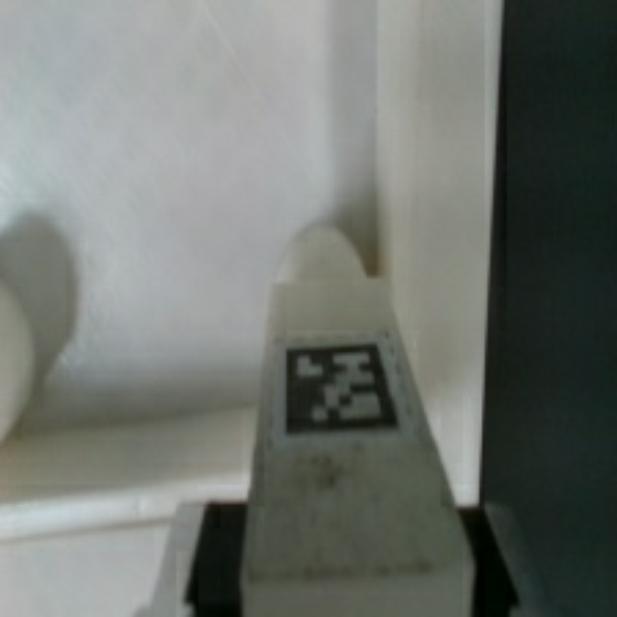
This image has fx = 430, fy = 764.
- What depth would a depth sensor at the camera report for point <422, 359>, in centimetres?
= 12.3
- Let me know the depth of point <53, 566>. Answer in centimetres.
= 13.4
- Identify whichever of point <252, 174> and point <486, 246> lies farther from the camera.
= point <252, 174>
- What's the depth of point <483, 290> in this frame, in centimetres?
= 11.9
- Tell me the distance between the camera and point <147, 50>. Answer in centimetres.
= 13.1
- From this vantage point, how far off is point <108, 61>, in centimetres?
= 13.2
